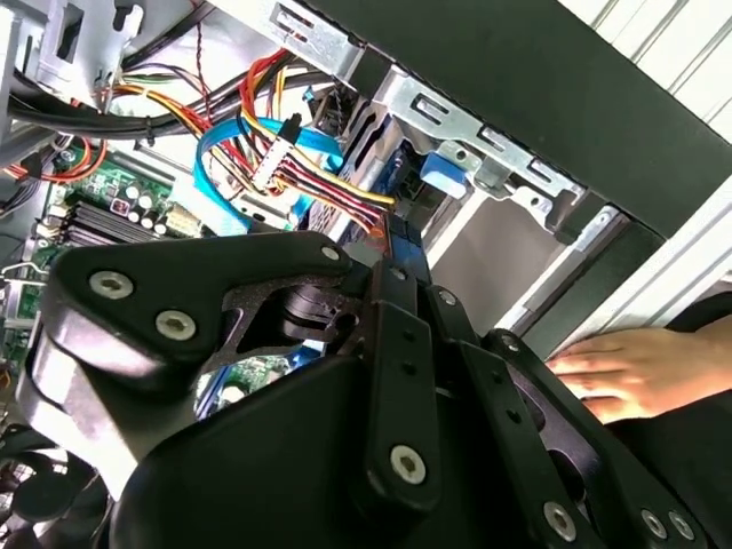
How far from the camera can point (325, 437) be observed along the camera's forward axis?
0.235 ft

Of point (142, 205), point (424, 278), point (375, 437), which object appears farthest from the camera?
point (142, 205)

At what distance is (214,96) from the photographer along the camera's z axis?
0.24 m

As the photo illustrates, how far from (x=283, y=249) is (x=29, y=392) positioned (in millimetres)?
54

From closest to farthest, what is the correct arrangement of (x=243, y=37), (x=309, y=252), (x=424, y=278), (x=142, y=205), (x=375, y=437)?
(x=375, y=437), (x=309, y=252), (x=424, y=278), (x=243, y=37), (x=142, y=205)

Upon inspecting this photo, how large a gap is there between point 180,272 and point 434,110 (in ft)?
0.31

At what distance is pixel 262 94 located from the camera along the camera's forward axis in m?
0.23

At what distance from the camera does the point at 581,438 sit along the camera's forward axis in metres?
0.10

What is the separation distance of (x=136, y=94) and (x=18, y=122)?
0.06 m

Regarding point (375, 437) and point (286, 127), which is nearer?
point (375, 437)

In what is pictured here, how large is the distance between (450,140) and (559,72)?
39mm

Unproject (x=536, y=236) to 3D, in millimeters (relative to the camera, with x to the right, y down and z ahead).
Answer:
(85, -18, 221)

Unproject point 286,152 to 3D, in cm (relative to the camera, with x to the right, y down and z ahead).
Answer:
(-2.5, -3.9, 14.6)

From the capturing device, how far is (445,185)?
16.2 cm

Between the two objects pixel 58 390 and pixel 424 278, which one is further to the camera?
pixel 424 278

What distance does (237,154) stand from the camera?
240 mm

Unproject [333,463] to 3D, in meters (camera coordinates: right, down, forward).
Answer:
(-0.005, 0.029, 0.068)

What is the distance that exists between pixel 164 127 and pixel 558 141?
20.1 centimetres

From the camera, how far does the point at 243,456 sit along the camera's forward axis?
6.2cm

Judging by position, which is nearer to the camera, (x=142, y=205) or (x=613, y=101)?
(x=613, y=101)

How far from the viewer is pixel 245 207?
0.33 metres

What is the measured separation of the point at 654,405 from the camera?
15.77 inches

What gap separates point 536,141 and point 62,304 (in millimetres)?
135
